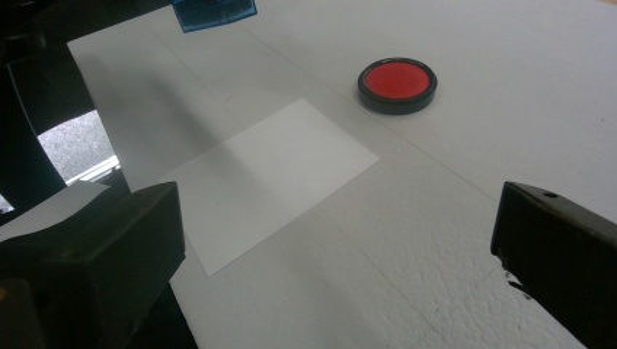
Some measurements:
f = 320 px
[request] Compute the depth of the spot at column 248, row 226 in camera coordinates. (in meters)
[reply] 0.220 meters
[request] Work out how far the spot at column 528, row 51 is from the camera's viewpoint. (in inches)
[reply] 11.9 inches
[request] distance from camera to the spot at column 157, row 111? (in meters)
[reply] 0.318 meters
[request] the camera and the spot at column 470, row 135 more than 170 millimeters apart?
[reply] yes
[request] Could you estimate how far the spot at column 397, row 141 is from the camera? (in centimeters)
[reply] 25.1 centimeters
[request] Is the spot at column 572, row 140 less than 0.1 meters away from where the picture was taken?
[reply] no
